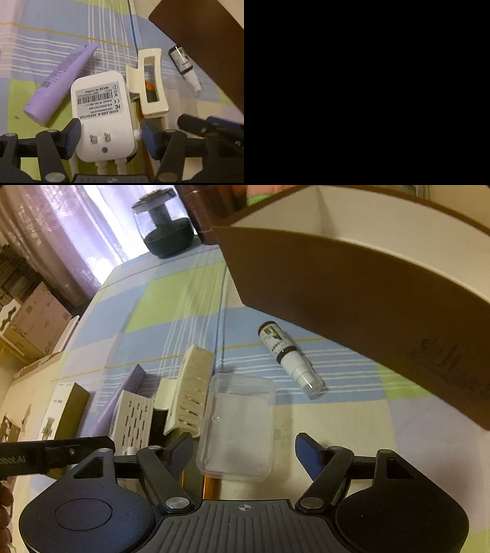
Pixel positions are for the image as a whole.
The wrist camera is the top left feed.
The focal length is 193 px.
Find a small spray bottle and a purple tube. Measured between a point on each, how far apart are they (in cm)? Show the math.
Small spray bottle: at (184, 72), depth: about 29.7 cm
Purple tube: at (63, 81), depth: about 19.3 cm
Gap in the image plane: about 16.8 cm
Depth gap = 29.7 - 19.3 = 10.4 cm
Straight-line distance = sqrt(gap in the image plane^2 + depth gap^2) = sqrt(16.8^2 + 10.4^2) = 19.8 cm
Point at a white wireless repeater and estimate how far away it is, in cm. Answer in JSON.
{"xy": [103, 107], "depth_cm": 18.0}
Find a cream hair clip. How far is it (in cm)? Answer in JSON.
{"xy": [149, 83], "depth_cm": 23.7}
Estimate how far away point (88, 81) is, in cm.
19.4
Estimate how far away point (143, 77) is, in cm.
23.2
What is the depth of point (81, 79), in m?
0.197
